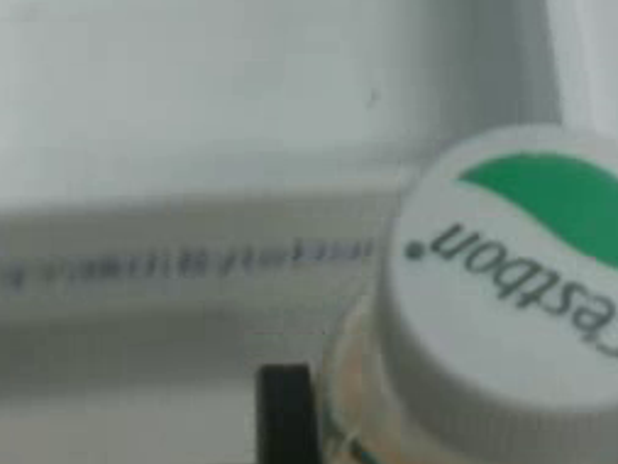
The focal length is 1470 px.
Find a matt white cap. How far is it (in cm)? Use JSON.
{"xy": [545, 299], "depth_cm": 14.2}
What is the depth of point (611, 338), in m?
0.138
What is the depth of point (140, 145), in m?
0.466
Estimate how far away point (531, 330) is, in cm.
13.9
